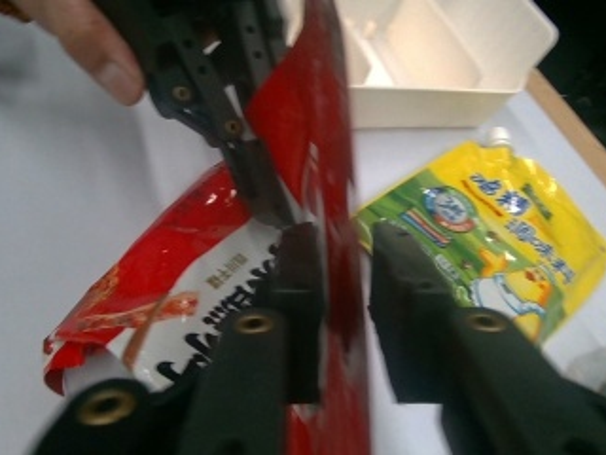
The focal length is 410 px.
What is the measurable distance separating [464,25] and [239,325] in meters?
0.401

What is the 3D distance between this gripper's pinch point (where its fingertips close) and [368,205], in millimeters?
164

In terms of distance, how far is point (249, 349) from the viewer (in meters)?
0.064

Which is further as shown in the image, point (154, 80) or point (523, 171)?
point (523, 171)

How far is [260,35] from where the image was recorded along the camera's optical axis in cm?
17.2

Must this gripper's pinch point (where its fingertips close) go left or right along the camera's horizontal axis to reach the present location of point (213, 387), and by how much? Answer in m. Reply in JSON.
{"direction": "left", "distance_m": 0.022}

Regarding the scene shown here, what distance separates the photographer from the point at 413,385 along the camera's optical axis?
8.0 cm

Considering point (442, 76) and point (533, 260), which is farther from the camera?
point (442, 76)

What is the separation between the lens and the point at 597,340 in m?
0.285

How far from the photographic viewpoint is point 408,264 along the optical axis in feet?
0.283

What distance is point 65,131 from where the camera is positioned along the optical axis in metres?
0.253

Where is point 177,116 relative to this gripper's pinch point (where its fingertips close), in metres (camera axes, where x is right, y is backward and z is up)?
(-0.061, -0.055, 0.053)

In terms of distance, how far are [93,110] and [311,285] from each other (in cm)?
24.9

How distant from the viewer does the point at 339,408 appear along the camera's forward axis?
0.307 feet

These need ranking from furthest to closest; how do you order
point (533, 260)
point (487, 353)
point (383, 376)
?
1. point (533, 260)
2. point (383, 376)
3. point (487, 353)

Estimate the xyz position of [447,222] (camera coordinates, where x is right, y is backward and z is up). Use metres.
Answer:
(0.099, -0.281, 0.003)

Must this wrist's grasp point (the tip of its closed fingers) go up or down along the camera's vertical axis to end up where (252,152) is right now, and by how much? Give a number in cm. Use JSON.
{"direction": "up", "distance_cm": 3.8}

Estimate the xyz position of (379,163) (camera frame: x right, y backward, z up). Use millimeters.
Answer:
(59, -318, 49)

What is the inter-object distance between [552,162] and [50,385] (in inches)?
16.84

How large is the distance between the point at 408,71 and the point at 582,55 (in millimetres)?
1646

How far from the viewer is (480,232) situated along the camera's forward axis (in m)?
0.283

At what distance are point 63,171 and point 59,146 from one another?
0.019 metres

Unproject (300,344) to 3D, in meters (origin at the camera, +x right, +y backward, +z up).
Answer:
(-0.001, -0.078, -0.022)

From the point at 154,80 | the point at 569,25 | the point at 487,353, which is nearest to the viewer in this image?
the point at 487,353

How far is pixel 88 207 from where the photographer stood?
0.231 meters

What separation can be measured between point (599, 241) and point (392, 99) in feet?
0.685

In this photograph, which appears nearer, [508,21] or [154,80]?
[154,80]
